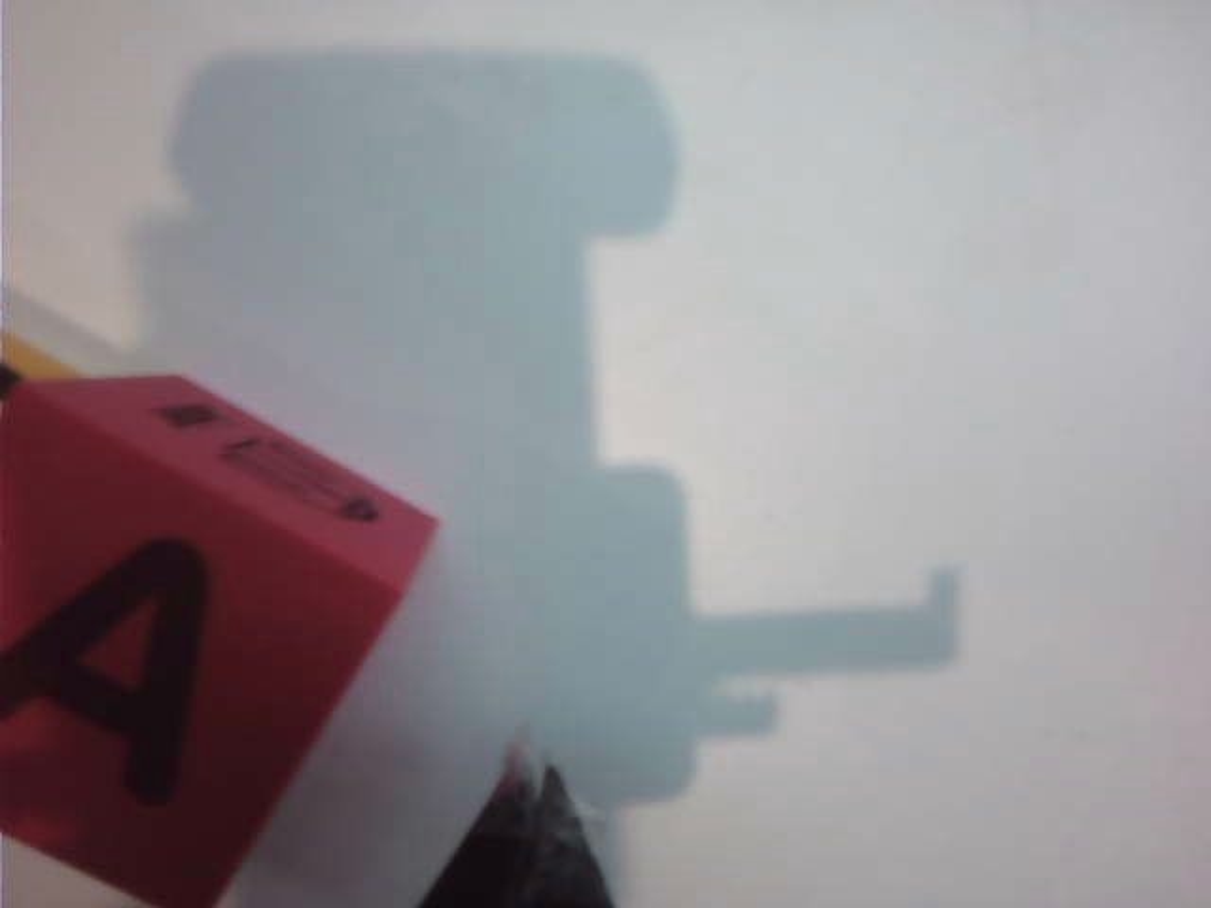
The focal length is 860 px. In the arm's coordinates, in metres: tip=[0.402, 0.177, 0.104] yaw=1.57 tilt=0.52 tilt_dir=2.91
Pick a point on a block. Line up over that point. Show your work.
Block: at (203, 577)
Spot straight below the gripper: (528, 632)
Offset right in the picture ≈ -0.040 m
Offset up in the picture ≈ 0.021 m
Picture right, in the arm's axes = (cos(yaw), sin(yaw)) = (cos(1.57), sin(1.57)) = (0.001, 1.000)
Picture up, in the arm's axes = (-sin(yaw), cos(yaw)) = (-1.000, 0.001)
Move = offset right × picture right + offset up × picture up = -0.040 × (0.001, 1.000) + 0.021 × (-1.000, 0.001) = (-0.021, -0.040) m
New position = tip + move = (0.402, 0.177) + (-0.021, -0.040) = (0.381, 0.137) m
Length of the move = √((-0.021)² + (-0.040)²) = 0.045 m
Lined up already (within 0.02 m)? 0.045 ≥ 0.02, so no
